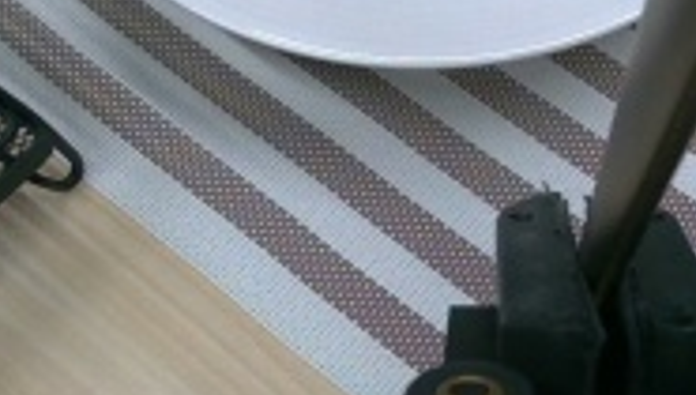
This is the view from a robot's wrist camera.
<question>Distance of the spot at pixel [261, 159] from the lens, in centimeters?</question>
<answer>Approximately 22.7 centimeters</answer>
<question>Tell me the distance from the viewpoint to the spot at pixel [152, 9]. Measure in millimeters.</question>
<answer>Approximately 249 millimeters</answer>
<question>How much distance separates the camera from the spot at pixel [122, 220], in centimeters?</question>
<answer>Approximately 22.7 centimeters</answer>
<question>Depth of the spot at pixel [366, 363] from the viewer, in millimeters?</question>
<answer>Approximately 203 millimeters</answer>
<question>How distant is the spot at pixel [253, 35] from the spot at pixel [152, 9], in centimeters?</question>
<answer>Approximately 6.3 centimeters</answer>
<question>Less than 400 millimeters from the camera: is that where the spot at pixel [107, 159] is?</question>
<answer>Yes</answer>
